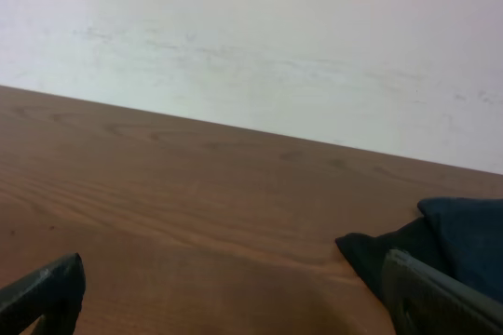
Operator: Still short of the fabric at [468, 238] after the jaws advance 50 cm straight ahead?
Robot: no
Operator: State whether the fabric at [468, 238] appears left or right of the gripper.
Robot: Confirmed: right.
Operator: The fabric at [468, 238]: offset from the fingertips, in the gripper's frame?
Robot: It's 27.6 cm right, 15.0 cm down and 21.3 cm forward in the gripper's frame.
